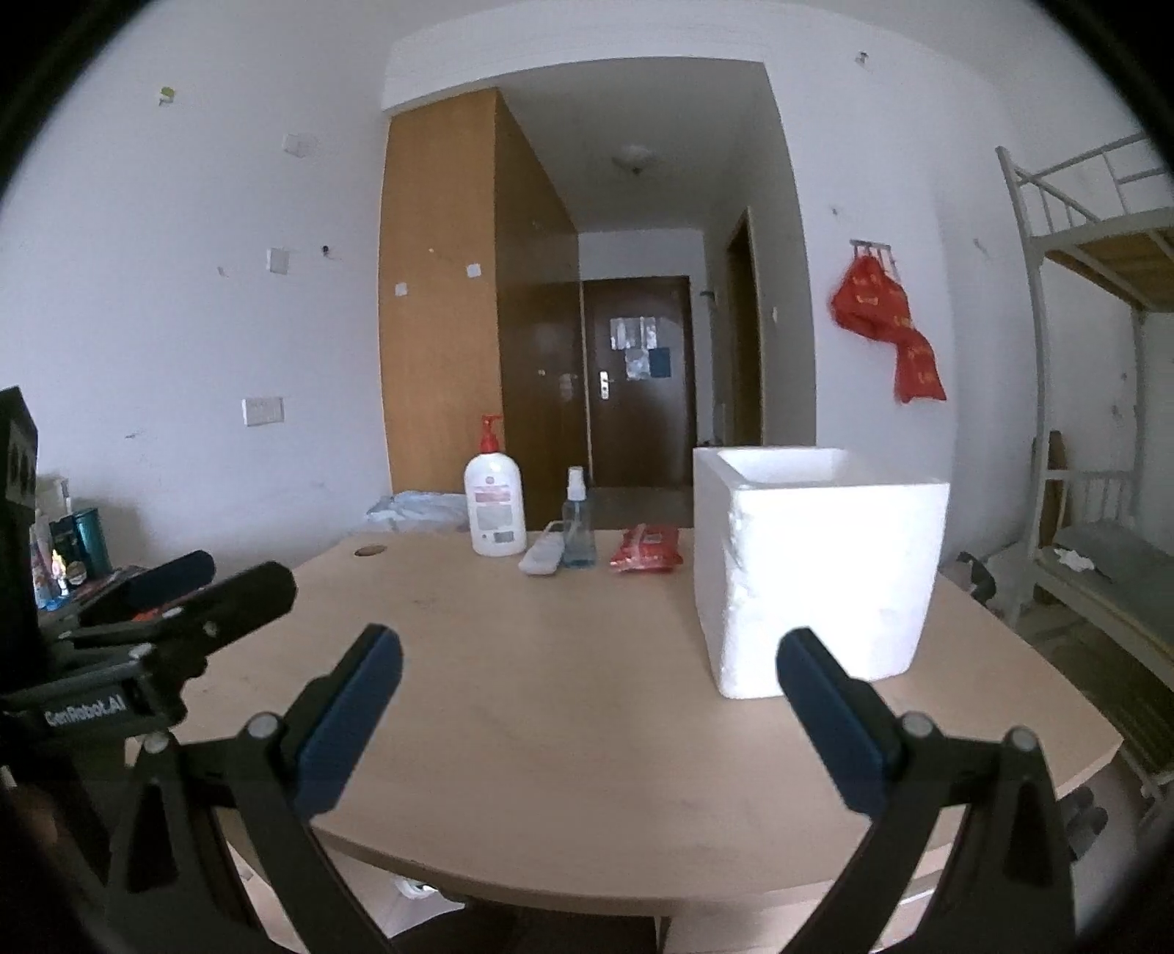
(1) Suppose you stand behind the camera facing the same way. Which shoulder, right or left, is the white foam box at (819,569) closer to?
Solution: right
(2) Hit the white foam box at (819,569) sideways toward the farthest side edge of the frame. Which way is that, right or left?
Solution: left
